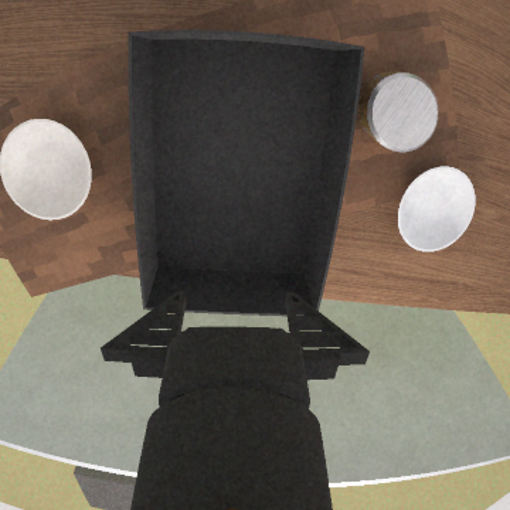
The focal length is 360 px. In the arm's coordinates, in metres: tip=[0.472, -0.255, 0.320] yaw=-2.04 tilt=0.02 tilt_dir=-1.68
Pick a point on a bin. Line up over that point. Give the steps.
Bin: at (238, 165)
Where the gripper would land: (234, 170)
Error right in the picture ≈ 0.006 m
Error up in the picture ≈ 0.006 m
Picture right, in the arm's axes = (cos(yaw), sin(yaw)) = (cos(-2.04), sin(-2.04)) = (-0.452, -0.892)
Picture up, in the arm's axes = (-sin(yaw), cos(yaw)) = (0.892, -0.452)
Move = error right × picture right + error up × picture up = 0.006 × (-0.452, -0.892) + 0.006 × (0.892, -0.452) = (0.003, -0.008) m
New position = tip + move = (0.472, -0.255) + (0.003, -0.008) = (0.475, -0.263) m
Distance to move = √(0.003² + (-0.008)²) = 0.009 m
Already lined up (within 0.02 m)? 0.009 < 0.02, so yes
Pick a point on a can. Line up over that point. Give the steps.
Can: at (398, 111)
Where the gripper would land: (234, 170)
Error right in the picture ≈ 0.167 m
Error up in the picture ≈ 0.079 m
Picture right, in the arm's axes = (cos(yaw), sin(yaw)) = (cos(-2.04), sin(-2.04)) = (-0.452, -0.892)
Picture up, in the arm's axes = (-sin(yaw), cos(yaw)) = (0.892, -0.452)
Move = error right × picture right + error up × picture up = 0.167 × (-0.452, -0.892) + 0.079 × (0.892, -0.452) = (-0.005, -0.185) m
New position = tip + move = (0.472, -0.255) + (-0.005, -0.185) = (0.467, -0.440) m
Distance to move = √((-0.005)² + (-0.185)²) = 0.185 m
Already lined up (within 0.02 m)? 0.185 ≥ 0.02, so no
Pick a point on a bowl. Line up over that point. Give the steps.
Bowl: at (46, 169)
Where the gripper would land: (234, 170)
Error right in the picture ≈ -0.221 m
Error up in the picture ≈ 0.011 m
Picture right, in the arm's axes = (cos(yaw), sin(yaw)) = (cos(-2.04), sin(-2.04)) = (-0.452, -0.892)
Picture up, in the arm's axes = (-sin(yaw), cos(yaw)) = (0.892, -0.452)
Move = error right × picture right + error up × picture up = -0.221 × (-0.452, -0.892) + 0.011 × (0.892, -0.452) = (0.110, 0.192) m
New position = tip + move = (0.472, -0.255) + (0.110, 0.192) = (0.582, -0.063) m
Distance to move = √(0.110² + 0.192²) = 0.221 m
Already lined up (within 0.02 m)? 0.221 ≥ 0.02, so no
